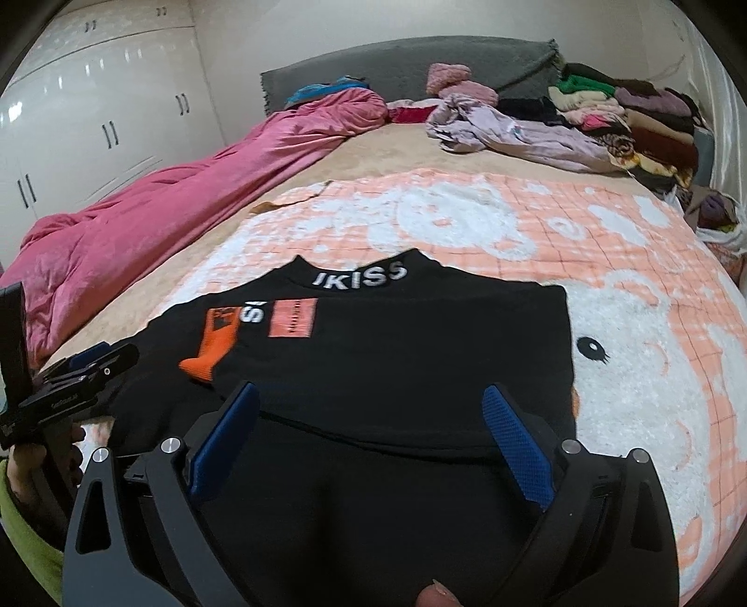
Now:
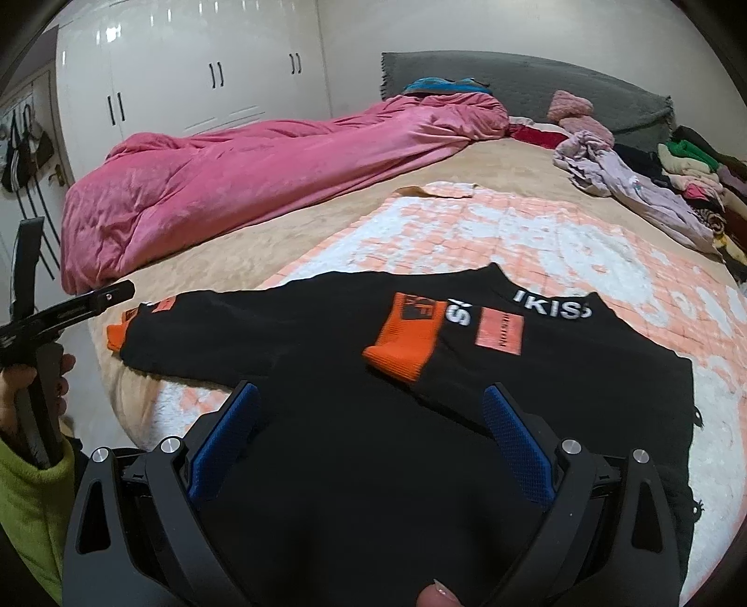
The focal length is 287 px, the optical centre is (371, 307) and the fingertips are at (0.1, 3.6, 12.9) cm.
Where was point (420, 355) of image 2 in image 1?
[215, 358]
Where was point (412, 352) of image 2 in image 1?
[210, 357]
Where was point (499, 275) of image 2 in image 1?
[301, 264]
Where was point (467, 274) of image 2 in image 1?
[271, 273]
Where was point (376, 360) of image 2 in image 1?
[187, 369]
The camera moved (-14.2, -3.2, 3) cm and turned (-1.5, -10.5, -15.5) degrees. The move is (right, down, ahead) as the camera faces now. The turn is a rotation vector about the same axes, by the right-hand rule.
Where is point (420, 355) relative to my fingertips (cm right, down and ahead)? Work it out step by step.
Same point in image 1: (215, 358)
Lens distortion: too large to triangulate
Depth ≈ 22.1 cm
Right of the camera ≈ 3.9 cm
Down from the camera ≈ 3.8 cm
From the fingertips = (right, down, depth) - fingertips = (3.9, 3.8, 22.1) - (0.1, 3.6, 12.9) = (3.8, 0.2, 9.2) cm
Between the fingers? no
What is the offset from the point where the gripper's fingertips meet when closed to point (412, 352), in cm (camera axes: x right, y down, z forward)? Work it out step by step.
Same point in image 1: (210, 357)
Lens distortion: too large to triangulate
Depth ≈ 22.6 cm
Right of the camera = (x - centre x) · depth / focal length = (412 - 371) · 22.6 / 287 = 3.2 cm
Down from the camera = (y - centre y) · depth / focal length = (352 - 307) · 22.6 / 287 = 3.5 cm
From the fingertips = (right, down, depth) - fingertips = (3.2, 3.5, 22.6) - (0.1, 3.6, 12.9) = (3.1, -0.1, 9.7) cm
Between the fingers? no
